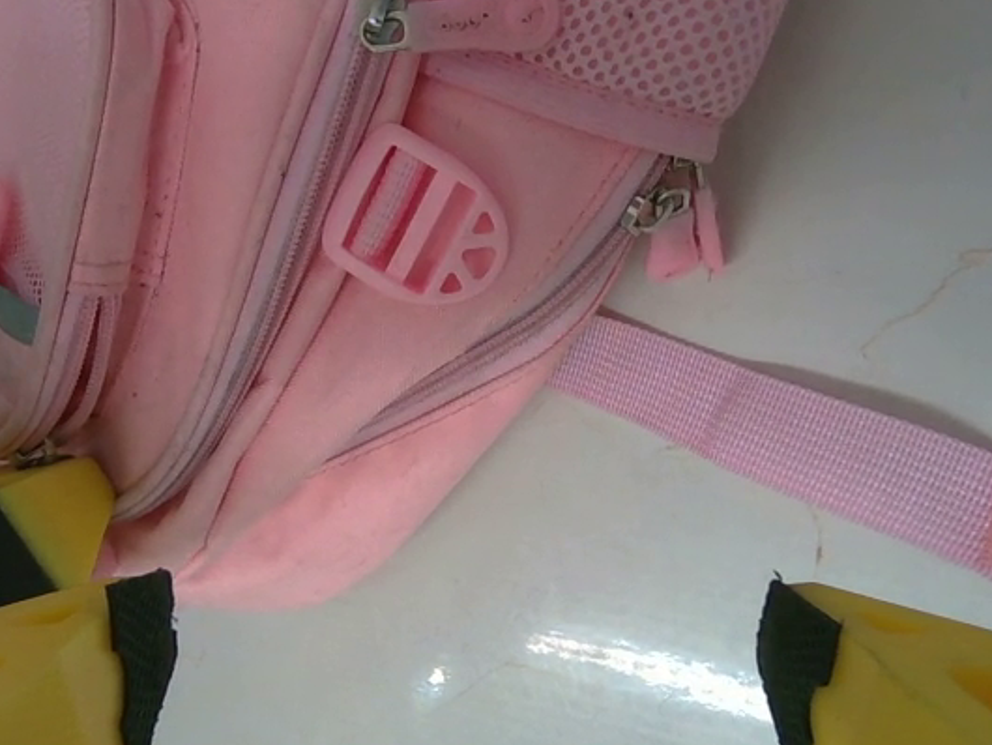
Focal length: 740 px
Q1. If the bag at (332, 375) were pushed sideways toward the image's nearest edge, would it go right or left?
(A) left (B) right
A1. (A)

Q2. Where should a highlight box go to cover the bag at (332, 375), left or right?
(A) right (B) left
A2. (B)

